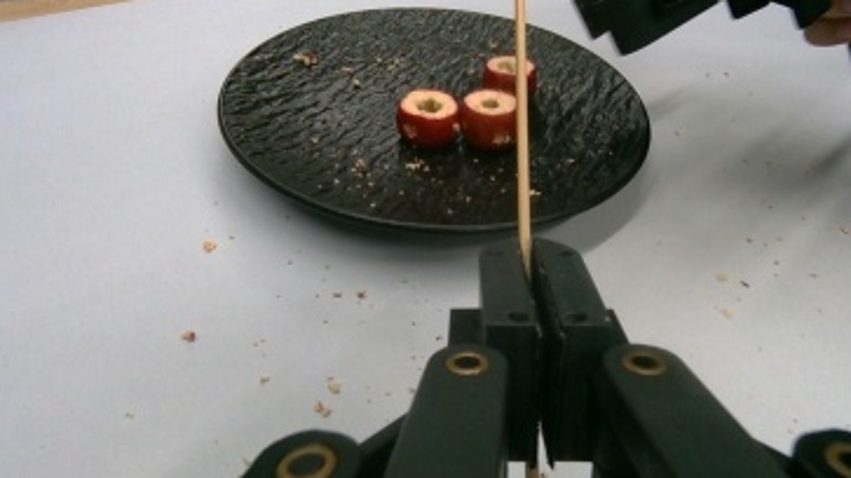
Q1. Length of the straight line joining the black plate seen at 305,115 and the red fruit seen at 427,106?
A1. The black plate seen at 305,115 and the red fruit seen at 427,106 sit about 6.0 cm from each other.

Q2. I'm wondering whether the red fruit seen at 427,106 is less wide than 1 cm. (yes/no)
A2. no

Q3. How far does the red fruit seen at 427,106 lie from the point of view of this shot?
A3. From the lens, the red fruit seen at 427,106 is about 24.4 cm away.

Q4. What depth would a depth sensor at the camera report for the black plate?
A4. As far as I can tell, the black plate is 24.6 cm from the camera.

